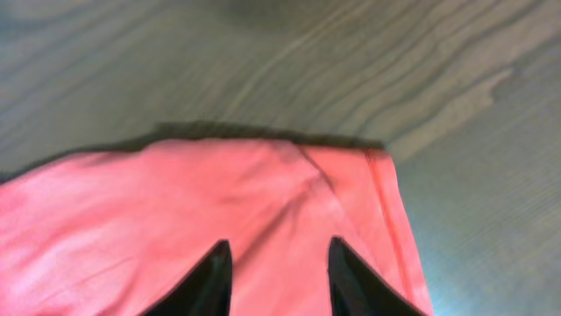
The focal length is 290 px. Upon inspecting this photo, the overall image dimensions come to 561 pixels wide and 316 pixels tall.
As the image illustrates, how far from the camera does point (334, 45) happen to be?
212 mm

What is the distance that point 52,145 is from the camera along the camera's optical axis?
23.6 cm

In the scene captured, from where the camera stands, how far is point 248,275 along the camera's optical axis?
243 mm

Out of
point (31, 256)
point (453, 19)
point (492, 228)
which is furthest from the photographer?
point (31, 256)

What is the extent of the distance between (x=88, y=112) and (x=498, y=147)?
326 mm

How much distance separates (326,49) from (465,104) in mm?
113

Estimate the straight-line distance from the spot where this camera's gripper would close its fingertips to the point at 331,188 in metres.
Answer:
0.140

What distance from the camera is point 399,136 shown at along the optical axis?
0.219 m

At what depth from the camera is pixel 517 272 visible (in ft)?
0.754

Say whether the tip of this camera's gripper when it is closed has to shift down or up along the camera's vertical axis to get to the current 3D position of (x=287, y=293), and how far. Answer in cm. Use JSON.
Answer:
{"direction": "down", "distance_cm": 8.3}

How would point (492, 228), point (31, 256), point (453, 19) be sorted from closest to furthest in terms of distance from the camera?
point (453, 19)
point (492, 228)
point (31, 256)

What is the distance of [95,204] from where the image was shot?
0.242 m

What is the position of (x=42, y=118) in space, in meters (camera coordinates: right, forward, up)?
(-0.195, 0.233, 0.031)

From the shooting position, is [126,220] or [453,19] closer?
[453,19]

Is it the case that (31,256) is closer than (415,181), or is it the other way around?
(415,181)

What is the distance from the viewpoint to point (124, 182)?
23.7 cm

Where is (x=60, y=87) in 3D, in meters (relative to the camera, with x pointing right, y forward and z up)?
(-0.176, 0.229, 0.056)

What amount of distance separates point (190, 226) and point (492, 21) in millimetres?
279

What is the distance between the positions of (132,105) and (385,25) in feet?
0.669

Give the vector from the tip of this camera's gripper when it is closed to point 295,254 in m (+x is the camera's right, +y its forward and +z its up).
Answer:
(0.015, 0.143, -0.047)

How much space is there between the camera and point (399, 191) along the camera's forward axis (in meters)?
0.225

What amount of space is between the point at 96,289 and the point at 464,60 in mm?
358

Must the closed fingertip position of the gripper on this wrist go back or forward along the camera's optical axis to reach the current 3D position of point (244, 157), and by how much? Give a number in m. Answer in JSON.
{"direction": "forward", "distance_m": 0.134}

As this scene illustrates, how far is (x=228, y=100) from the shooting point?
0.222 metres

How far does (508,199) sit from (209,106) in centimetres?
24.6

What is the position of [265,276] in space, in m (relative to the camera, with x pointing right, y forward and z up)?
(-0.011, 0.242, -0.102)

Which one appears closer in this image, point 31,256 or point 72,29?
point 72,29
